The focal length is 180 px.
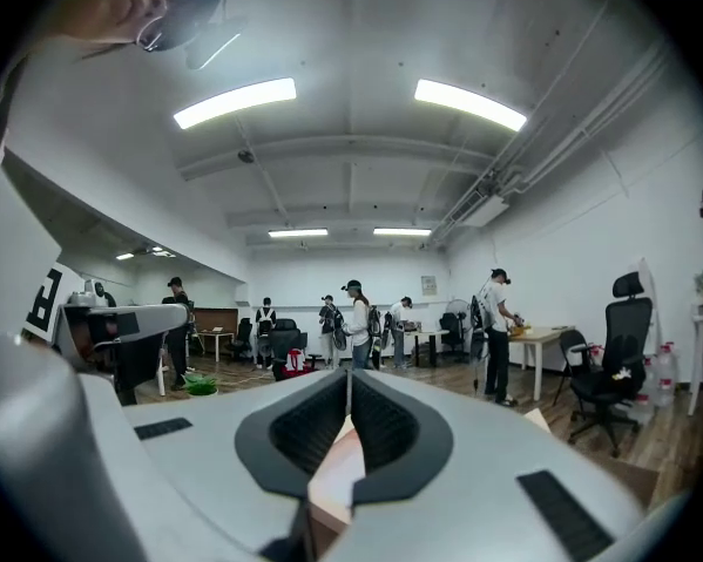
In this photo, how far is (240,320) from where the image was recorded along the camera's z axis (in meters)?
4.363

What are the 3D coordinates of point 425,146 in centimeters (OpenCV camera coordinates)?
(111.4, -203.0, 218.9)

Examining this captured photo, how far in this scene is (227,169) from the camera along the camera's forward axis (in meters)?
2.141

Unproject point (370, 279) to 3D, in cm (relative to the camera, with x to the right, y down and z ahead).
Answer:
(49.9, -3.1, 466.7)

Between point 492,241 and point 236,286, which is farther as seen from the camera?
point 236,286

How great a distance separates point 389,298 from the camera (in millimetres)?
4565

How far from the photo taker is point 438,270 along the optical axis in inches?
182.81

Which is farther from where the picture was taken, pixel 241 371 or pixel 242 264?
pixel 242 264

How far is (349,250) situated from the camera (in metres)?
4.830

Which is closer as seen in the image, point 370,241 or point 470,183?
point 470,183

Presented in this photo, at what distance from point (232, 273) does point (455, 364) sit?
550.3cm

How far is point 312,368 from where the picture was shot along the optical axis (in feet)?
7.036

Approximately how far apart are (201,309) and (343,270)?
4410 millimetres

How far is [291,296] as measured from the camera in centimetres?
454.9

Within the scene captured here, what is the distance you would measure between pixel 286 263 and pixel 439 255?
4.293m

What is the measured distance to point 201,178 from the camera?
7.812 feet

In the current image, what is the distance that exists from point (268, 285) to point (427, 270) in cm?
442.0

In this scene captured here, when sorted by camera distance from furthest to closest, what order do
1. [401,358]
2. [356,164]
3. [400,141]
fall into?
1. [401,358]
2. [356,164]
3. [400,141]

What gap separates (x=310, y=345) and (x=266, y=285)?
2.021 metres

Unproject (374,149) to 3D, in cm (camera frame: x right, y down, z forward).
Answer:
(34.9, -192.8, 225.2)

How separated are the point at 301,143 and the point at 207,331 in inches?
202.46

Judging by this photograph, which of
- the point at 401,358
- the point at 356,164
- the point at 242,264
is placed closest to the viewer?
the point at 356,164

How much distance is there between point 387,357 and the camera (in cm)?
415.5
